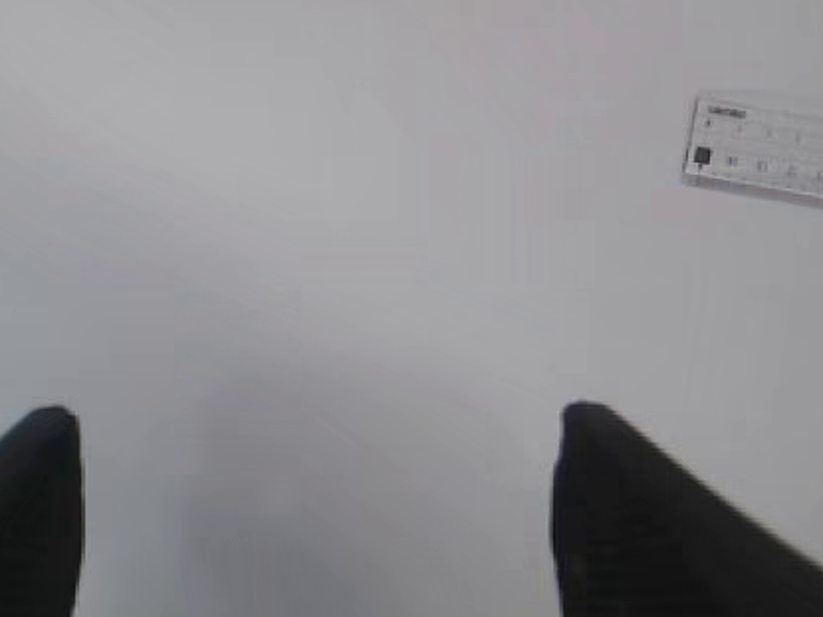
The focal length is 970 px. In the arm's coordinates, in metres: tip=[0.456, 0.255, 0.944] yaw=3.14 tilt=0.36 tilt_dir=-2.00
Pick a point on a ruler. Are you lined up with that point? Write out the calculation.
Ruler: pixel (748, 147)
Spot straight below the gripper: (221, 297)
Offset right in the image ≈ 0.171 m
Offset up in the image ≈ 0.047 m
Image right, in the arm's axes = (cos(yaw), sin(yaw)) = (cos(3.14), sin(3.14)) = (-1.000, 0.002)
Image up, in the arm's axes = (-sin(yaw), cos(yaw)) = (-0.002, -1.000)
Move = offset right × image right + offset up × image up = 0.171 × (-1.000, 0.002) + 0.047 × (-0.002, -1.000) = (-0.171, -0.047) m
Goal = tip + move = (0.456, 0.255) + (-0.171, -0.047) = (0.285, 0.208) m
Distance to move = √((-0.171)² + (-0.047)²) = 0.177 m
Lined up (within 0.02 m)? 0.177 ≥ 0.02, so no
